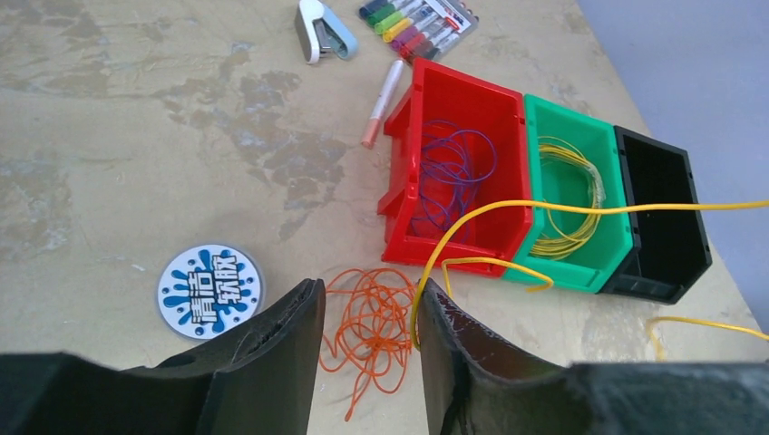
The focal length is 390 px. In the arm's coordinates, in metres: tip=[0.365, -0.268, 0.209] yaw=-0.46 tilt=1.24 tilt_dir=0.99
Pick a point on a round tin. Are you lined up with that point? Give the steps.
Round tin: pixel (211, 290)
Where the gripper would land if lowered vertically: (295, 336)
Offset right in the picture ≈ -0.063 m
Offset up in the picture ≈ 0.018 m
Picture right, in the arm's axes = (cos(yaw), sin(yaw)) = (cos(-0.46), sin(-0.46)) = (0.896, -0.444)
Picture up, in the arm's axes = (-sin(yaw), cos(yaw)) = (0.444, 0.896)
Move = offset right · picture right + offset up · picture up = -0.063 · (0.896, -0.444) + 0.018 · (0.444, 0.896) = (-0.048, 0.044) m
Target = tip + move = (0.365, -0.268) + (-0.048, 0.044) = (0.317, -0.224) m
Distance to move = √((-0.048)² + 0.044²) = 0.065 m
Lined up (within 0.02 m)? 0.065 ≥ 0.02, so no
